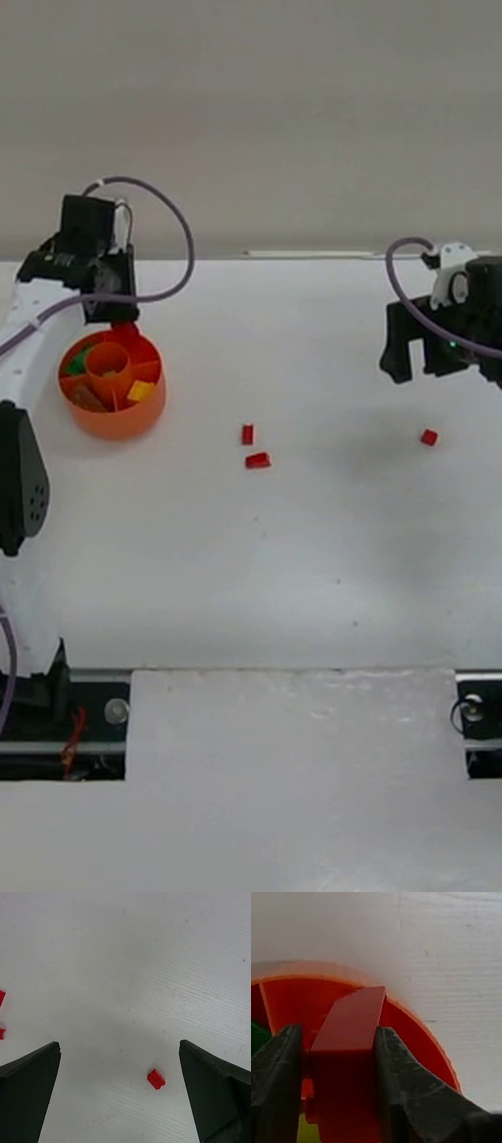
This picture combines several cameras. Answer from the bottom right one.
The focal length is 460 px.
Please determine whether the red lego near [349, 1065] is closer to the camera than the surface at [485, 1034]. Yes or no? yes
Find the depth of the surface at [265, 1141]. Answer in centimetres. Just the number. 8.6
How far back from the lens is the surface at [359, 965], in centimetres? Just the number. 28.2
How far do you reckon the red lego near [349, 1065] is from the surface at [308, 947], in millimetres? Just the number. 163
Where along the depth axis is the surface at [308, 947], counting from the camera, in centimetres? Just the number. 27.7
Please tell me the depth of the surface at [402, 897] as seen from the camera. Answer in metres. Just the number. 0.275
